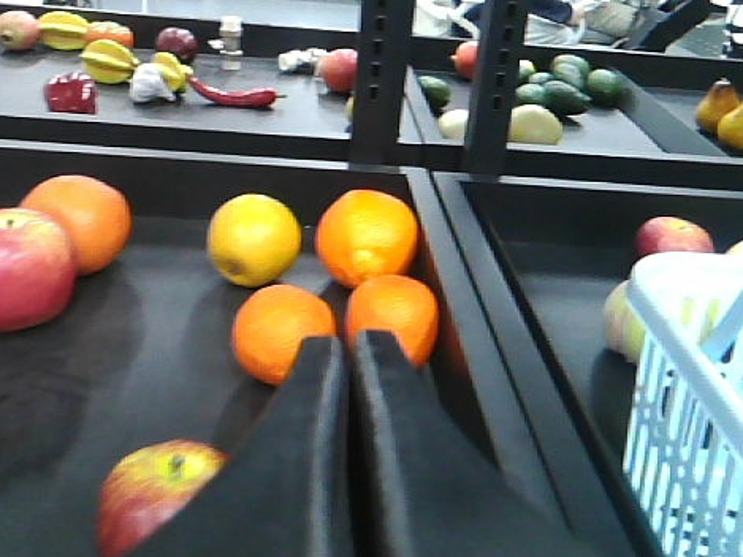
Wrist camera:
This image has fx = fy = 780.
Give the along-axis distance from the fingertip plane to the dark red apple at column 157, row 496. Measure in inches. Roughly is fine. 8
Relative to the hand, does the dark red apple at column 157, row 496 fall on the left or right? left
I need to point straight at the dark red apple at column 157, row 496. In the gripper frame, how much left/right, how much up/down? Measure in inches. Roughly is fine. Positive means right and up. (-3, -8)
